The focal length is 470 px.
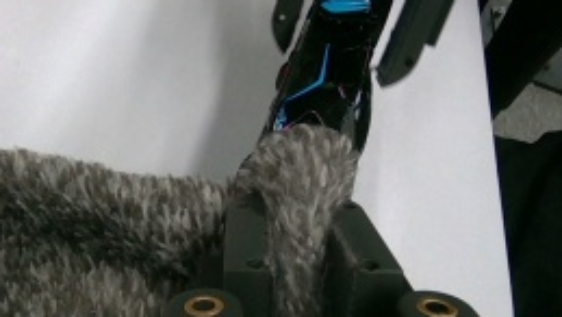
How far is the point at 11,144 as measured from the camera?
6.66 inches

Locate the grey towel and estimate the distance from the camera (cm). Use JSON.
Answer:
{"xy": [83, 265], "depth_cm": 11.2}

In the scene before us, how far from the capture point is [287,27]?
0.17 metres

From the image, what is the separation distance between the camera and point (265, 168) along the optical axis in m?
0.10

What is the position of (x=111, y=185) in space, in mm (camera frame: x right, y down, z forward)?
(-40, 6, 108)

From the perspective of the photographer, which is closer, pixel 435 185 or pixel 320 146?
pixel 320 146

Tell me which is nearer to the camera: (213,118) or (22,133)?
(22,133)

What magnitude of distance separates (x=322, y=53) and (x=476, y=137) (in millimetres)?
130

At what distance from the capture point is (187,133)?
0.19 metres

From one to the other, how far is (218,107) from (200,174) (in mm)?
34

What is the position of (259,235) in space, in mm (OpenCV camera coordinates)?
(-4, 14, 87)

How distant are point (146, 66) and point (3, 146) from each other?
67 millimetres

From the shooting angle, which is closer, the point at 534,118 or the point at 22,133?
the point at 22,133

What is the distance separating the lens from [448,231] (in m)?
0.21

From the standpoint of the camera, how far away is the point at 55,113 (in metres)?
0.18

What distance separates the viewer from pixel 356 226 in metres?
0.09

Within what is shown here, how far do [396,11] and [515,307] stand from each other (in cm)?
18.6

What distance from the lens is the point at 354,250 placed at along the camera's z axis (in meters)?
0.08
